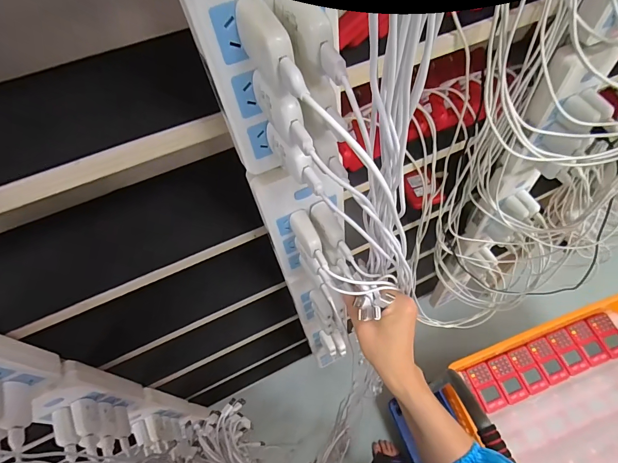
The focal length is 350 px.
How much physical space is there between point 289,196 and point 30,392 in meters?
0.375

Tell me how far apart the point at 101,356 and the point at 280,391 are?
0.872m

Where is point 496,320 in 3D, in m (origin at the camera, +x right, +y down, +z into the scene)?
(0.800, 0.379, 1.409)

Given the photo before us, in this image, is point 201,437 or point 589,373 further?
point 589,373

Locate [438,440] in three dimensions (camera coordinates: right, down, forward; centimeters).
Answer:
(14.0, 22.6, 35.0)

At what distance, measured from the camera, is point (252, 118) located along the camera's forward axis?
284mm

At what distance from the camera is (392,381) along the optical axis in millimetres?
370

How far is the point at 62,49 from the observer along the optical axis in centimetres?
38.5

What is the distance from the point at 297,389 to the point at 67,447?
924 mm

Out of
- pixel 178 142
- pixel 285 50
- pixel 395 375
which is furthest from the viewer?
pixel 395 375

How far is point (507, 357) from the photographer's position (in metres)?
0.973

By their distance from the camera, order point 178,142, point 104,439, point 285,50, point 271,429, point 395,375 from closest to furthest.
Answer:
point 285,50 → point 178,142 → point 395,375 → point 104,439 → point 271,429

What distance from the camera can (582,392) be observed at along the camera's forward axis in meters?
0.907

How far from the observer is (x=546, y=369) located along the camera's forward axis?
939 mm

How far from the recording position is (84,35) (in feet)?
1.284

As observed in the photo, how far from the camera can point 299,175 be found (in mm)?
279

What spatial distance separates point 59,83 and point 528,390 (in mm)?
1197

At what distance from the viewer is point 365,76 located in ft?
1.212

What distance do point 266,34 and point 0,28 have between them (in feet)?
0.946

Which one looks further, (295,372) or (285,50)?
(295,372)

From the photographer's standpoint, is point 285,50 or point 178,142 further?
point 178,142

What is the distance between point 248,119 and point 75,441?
49.8cm

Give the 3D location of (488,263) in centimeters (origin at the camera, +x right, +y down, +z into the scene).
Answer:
(41.3, 7.5, 76.9)
